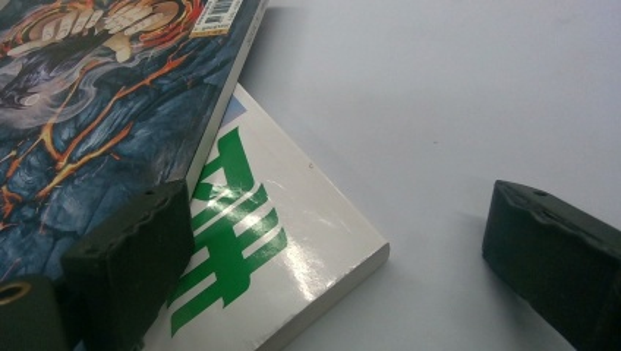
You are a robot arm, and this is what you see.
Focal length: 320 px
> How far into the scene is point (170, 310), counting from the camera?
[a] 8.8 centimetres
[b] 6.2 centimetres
a
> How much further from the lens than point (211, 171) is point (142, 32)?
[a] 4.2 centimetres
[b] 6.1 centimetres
a
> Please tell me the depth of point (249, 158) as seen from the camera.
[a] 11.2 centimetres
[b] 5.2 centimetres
a
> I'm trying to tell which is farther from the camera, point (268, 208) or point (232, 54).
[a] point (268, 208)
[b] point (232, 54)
b
